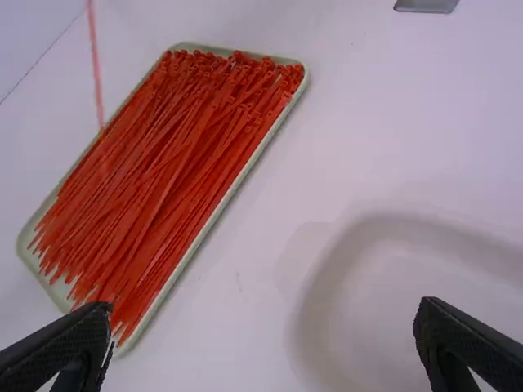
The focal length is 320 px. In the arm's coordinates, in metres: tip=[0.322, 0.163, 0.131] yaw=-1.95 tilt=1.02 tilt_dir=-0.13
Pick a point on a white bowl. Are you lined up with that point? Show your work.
White bowl: pixel (408, 277)
Spot straight below the gripper: (350, 354)
Error right in the image ≈ 0.049 m
Error up in the image ≈ 0.051 m
Image right, in the arm's axes = (cos(yaw), sin(yaw)) = (cos(-1.95), sin(-1.95)) = (-0.370, -0.929)
Image up, in the arm's axes = (-sin(yaw), cos(yaw)) = (0.929, -0.370)
Move = error right × image right + error up × image up = 0.049 × (-0.370, -0.929) + 0.051 × (0.929, -0.370) = (0.029, -0.064) m
New position = tip + move = (0.322, 0.163) + (0.029, -0.064) = (0.351, 0.099) m
Length of the move = √(0.029² + (-0.064)²) = 0.070 m
Lined up (within 0.02 m)? 0.070 ≥ 0.02, so no
